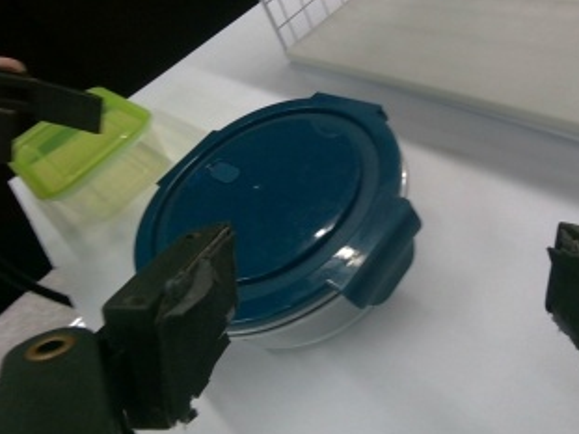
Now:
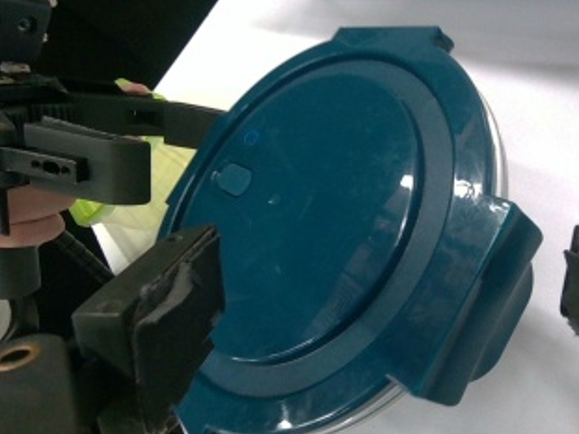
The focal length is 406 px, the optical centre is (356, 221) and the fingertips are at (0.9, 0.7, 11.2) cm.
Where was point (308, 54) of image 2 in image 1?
[291, 102]
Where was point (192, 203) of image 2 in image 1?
[184, 185]
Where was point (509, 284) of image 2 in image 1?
[400, 247]
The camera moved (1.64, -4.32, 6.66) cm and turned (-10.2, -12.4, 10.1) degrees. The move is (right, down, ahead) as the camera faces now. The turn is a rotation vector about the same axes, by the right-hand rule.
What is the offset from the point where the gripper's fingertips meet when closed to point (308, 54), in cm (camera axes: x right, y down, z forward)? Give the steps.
Match in image 1: (291, 102)
Lens distortion: small
With the camera's turn undone = (291, 102) rotated by (10.2, 12.4, -10.1) degrees = (350, 28)
Parallax in x = 350 - 308 = 42 px
Pixels from centre = 350 - 356 = -6 px
Depth = (focal length * move right - pixels from centre * move ahead) / parallax = (406 * 1.64 - (-6) * 6.66) / 42 = (665.84 - (-39.96)) / 42 = 705.8 / 42 = 16.8 cm
Right of the camera = (x - centre x) * depth / focal length = (308 - 356) * 16.8 / 406 = -2.0 cm
Down from the camera = (y - centre y) * depth / focal length = (54 - 221) * 16.8 / 406 = -6.9 cm
From the fingertips = (right, down, depth) - fingertips = (-2.0, -6.9, 16.8) - (0.9, 0.7, 11.2) = (-2.9, -7.6, 5.6) cm
Between the fingers? no
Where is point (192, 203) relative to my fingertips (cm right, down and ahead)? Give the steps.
Match in image 1: (184, 185)
Lens distortion: small
With the camera's turn undone = (184, 185) rotated by (10.2, 12.4, -10.1) degrees = (268, 138)
Parallax in x = 268 - 192 = 76 px
Pixels from centre = 268 - 356 = -88 px
Depth = (focal length * move right - pixels from centre * move ahead) / parallax = (406 * 1.64 - (-88) * 6.66) / 76 = (665.84 - (-586.08)) / 76 = 1251.92 / 76 = 16.5 cm
Right of the camera = (x - centre x) * depth / focal length = (192 - 356) * 16.5 / 406 = -6.7 cm
Down from the camera = (y - centre y) * depth / focal length = (203 - 221) * 16.5 / 406 = -0.7 cm
From the fingertips = (right, down, depth) - fingertips = (-6.7, -0.7, 16.5) - (0.9, 0.7, 11.2) = (-7.6, -1.4, 5.3) cm
Between the fingers? no
